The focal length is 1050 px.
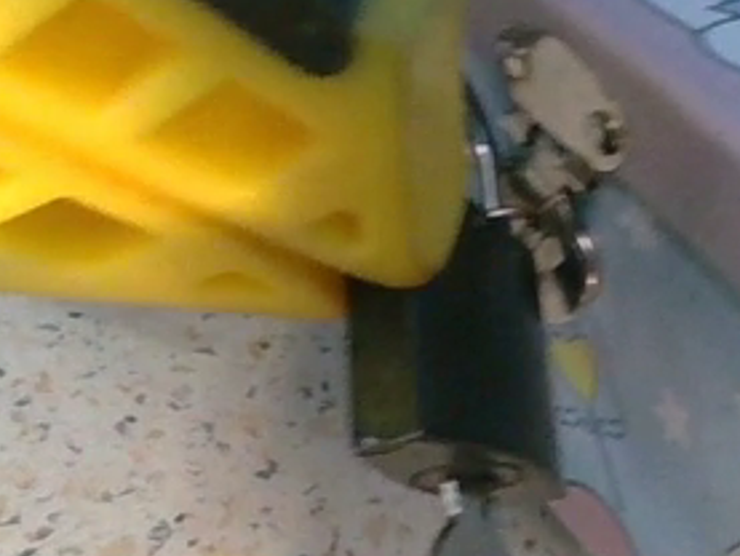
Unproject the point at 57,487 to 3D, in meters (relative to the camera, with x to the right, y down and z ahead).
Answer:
(-0.045, 0.031, 0.161)

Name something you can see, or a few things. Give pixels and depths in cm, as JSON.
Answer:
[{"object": "small chunky dark-grey metal padlock", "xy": [447, 364], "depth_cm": 9.0}]

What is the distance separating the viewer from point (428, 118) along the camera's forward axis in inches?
2.91

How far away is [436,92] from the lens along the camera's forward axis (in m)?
0.07

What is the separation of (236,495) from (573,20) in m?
0.09

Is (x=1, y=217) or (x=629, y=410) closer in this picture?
(x=1, y=217)

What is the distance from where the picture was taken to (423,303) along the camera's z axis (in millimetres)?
91

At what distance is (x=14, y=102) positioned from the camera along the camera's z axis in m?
0.07

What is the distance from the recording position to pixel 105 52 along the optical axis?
0.06m

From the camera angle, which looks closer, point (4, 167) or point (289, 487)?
point (4, 167)

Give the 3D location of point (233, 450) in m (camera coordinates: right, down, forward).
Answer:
(-0.020, 0.027, 0.165)

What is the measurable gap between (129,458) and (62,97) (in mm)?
108

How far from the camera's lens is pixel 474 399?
3.58 inches

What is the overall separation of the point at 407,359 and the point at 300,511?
0.07m

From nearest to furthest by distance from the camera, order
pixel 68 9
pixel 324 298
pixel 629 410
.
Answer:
pixel 68 9 < pixel 324 298 < pixel 629 410

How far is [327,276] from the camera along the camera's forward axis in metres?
0.09

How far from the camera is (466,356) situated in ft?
0.30

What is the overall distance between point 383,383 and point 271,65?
0.04 metres
